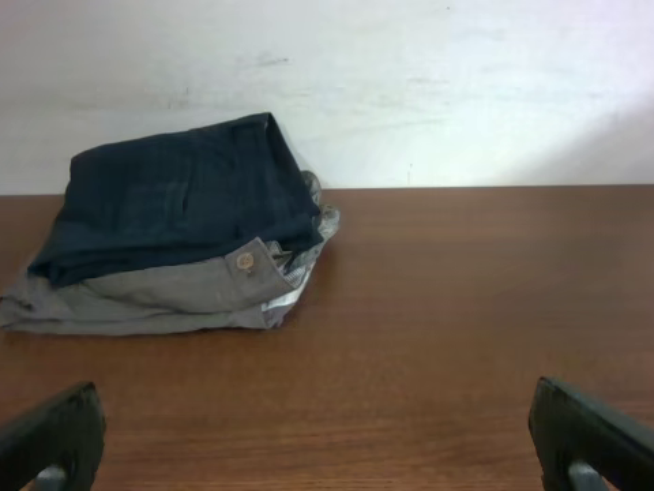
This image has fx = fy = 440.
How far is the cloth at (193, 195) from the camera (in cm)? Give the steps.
Physical span ≈ 24.1 cm
Edge pixels: (59, 213), (303, 181)
Span in the image = √((303 - 59)² + (213 - 181)²) = 246 px
Distance = focal length · physical span / span in the image = 440 · 24.1 / 246 = 43.1 cm
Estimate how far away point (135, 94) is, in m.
0.560
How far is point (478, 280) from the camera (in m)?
0.432
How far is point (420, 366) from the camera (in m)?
0.336
